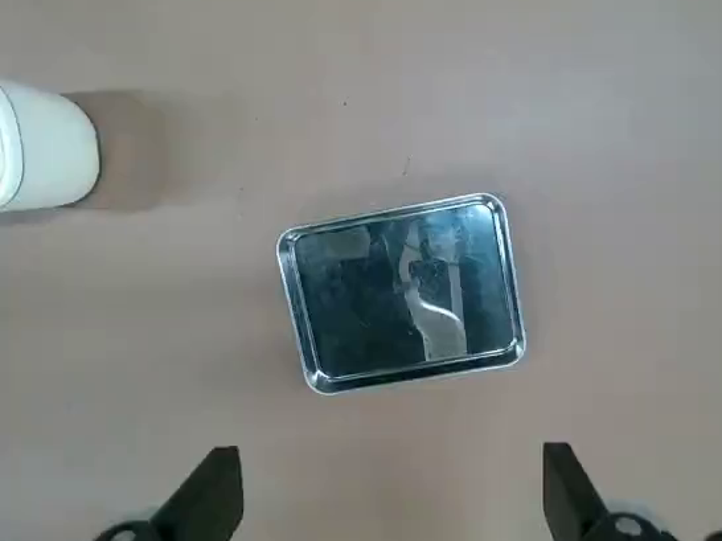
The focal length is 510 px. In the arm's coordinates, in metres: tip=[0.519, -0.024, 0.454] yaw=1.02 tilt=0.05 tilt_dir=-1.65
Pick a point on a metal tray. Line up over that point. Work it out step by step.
Metal tray: at (402, 292)
Going straight down, the gripper lands at: (437, 261)
Error right in the image ≈ -0.041 m
Error up in the image ≈ -0.037 m
Image right, in the arm's axes = (cos(yaw), sin(yaw)) = (cos(1.02), sin(1.02)) = (0.523, 0.852)
Image up, in the arm's axes = (-sin(yaw), cos(yaw)) = (-0.852, 0.523)
Move = error right · image right + error up · image up = -0.041 · (0.523, 0.852) + (-0.037) · (-0.852, 0.523) = (0.010, -0.054) m
Target = tip + move = (0.519, -0.024) + (0.010, -0.054) = (0.529, -0.078) m
Length of the move = √(0.010² + (-0.054)²) = 0.055 m
Lined up to begin with (within 0.02 m)? 0.055 ≥ 0.02, so no
